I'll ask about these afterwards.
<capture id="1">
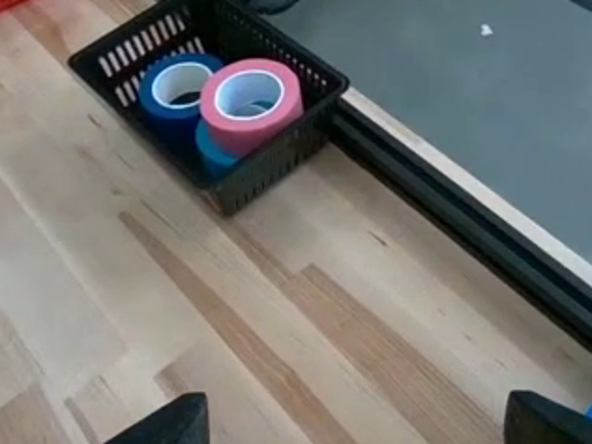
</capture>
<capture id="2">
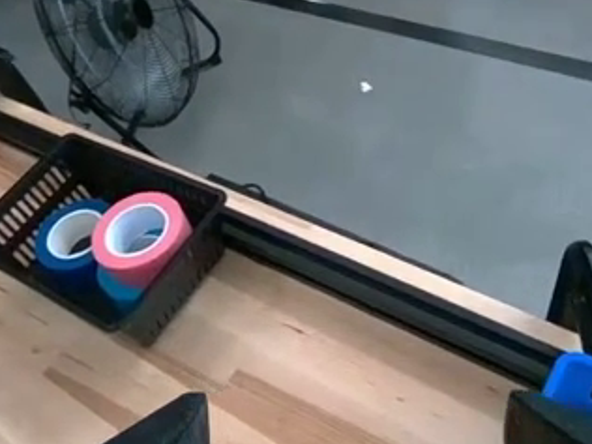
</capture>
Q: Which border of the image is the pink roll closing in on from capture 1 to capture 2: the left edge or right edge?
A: left edge
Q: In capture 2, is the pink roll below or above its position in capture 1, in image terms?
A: below
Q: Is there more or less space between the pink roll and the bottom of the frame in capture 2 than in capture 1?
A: less
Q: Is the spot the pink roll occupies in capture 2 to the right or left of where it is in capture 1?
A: left
